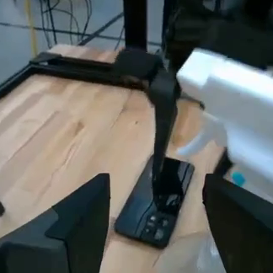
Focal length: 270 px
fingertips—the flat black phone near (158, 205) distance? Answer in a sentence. The Euclidean distance from the gripper fingertips to the flat black phone near (158, 205) is 290 millimeters.
